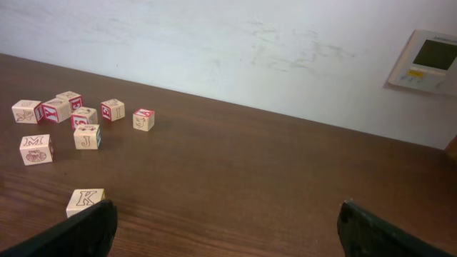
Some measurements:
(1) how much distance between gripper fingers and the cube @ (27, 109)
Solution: roughly 17.4 in
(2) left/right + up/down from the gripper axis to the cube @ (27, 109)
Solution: 13.1 in left; 2.4 in down
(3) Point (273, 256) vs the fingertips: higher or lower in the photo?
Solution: lower
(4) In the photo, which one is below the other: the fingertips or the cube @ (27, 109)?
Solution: the fingertips
